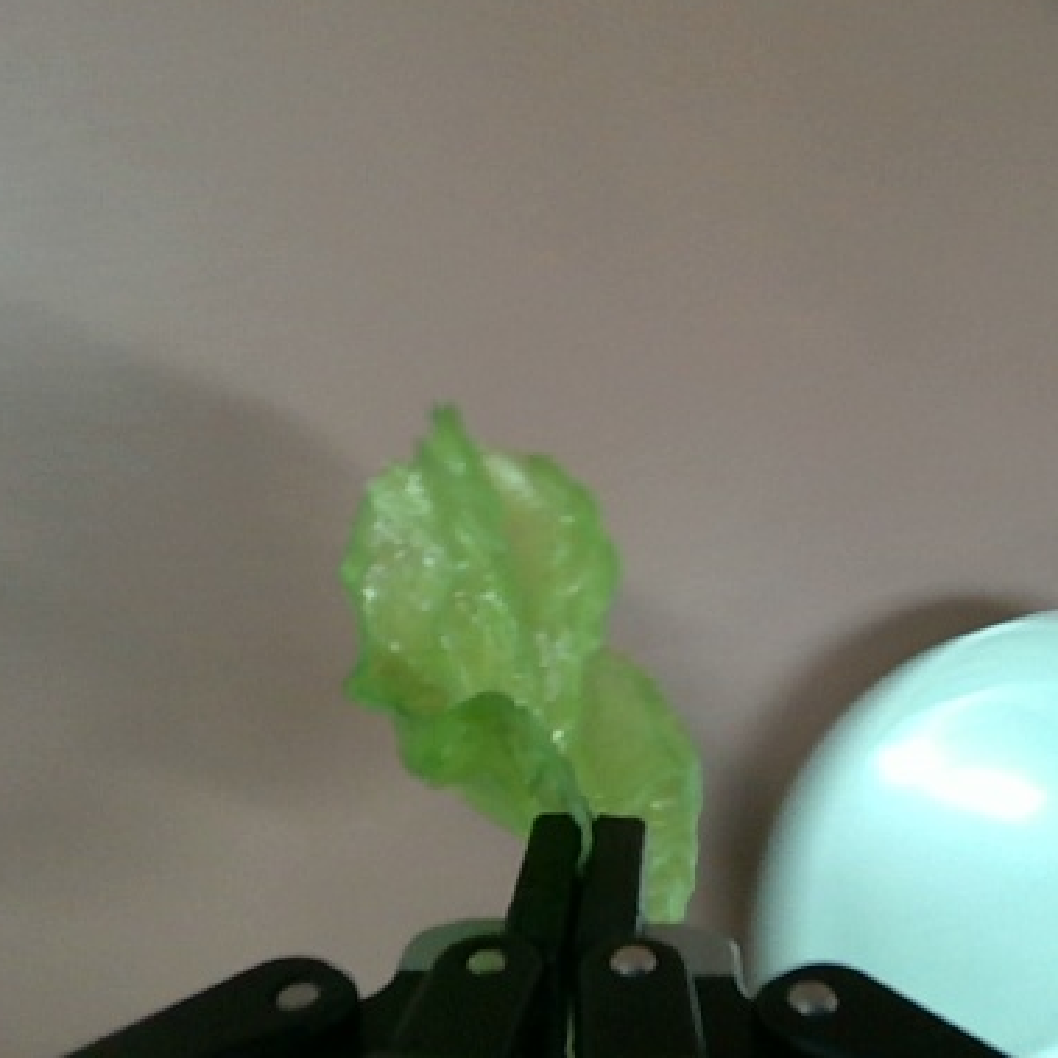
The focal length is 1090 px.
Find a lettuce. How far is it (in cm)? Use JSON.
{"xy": [481, 570], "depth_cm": 16.7}
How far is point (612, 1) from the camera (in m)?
0.339
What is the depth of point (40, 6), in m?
0.290
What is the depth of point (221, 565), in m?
0.306
